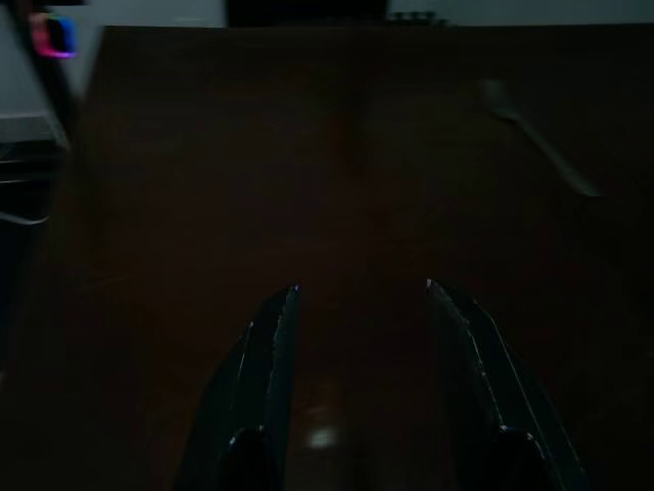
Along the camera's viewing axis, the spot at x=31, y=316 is 21.4 centimetres out.
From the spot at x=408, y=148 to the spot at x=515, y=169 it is 8.4 centimetres.
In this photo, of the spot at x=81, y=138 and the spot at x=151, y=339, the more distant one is the spot at x=81, y=138.
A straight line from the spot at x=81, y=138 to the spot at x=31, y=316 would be 16.2 centimetres long.
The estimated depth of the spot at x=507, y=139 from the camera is 35.0 centimetres.
